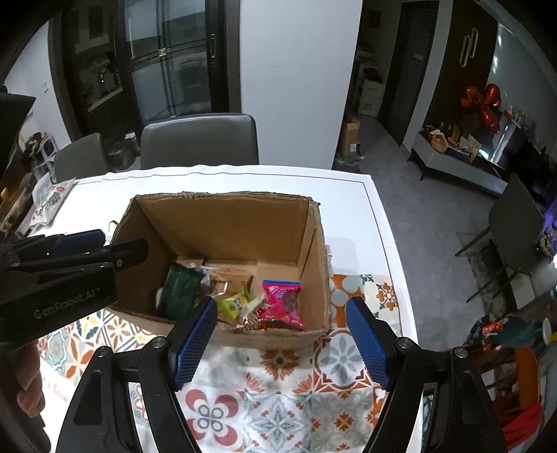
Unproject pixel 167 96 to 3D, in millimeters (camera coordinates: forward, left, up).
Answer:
(1018, 747, 939)

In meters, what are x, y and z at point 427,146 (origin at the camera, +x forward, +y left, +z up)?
(1.579, -1.411, 0.904)

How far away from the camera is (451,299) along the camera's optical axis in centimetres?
104.5

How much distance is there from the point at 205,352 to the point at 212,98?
1.324m

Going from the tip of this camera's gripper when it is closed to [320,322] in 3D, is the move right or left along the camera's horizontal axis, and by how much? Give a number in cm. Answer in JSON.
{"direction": "right", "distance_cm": 3.2}

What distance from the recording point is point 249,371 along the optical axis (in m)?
0.252

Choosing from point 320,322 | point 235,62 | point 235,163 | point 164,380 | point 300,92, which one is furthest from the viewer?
point 300,92

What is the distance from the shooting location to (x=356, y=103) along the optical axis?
8.902 feet

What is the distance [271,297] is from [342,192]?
307 mm

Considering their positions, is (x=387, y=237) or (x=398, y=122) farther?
(x=398, y=122)

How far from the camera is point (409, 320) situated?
11.64 inches

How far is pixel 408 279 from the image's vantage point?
1141 millimetres

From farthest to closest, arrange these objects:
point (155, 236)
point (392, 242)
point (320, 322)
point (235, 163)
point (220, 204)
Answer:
point (235, 163) → point (392, 242) → point (155, 236) → point (220, 204) → point (320, 322)

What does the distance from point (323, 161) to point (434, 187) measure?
134.1cm

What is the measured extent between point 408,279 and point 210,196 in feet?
4.209

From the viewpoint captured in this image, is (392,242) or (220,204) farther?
(392,242)

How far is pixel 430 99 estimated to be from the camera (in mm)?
1411

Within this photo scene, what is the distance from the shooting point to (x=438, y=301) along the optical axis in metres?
1.045

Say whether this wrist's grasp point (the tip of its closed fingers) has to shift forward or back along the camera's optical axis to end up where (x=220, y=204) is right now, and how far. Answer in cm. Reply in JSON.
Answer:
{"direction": "forward", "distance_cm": 11.0}

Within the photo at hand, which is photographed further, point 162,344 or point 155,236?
point 155,236

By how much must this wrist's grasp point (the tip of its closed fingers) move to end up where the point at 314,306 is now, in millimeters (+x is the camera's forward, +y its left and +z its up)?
(80, -32, -31)

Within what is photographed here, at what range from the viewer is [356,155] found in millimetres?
1394

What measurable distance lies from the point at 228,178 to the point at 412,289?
1.186 meters

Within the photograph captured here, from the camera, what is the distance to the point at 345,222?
0.420 m

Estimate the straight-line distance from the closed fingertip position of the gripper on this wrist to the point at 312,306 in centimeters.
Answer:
10.1

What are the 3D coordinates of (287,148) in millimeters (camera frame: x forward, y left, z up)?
(1275, -35, 581)

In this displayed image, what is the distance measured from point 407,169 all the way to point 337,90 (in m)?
1.377
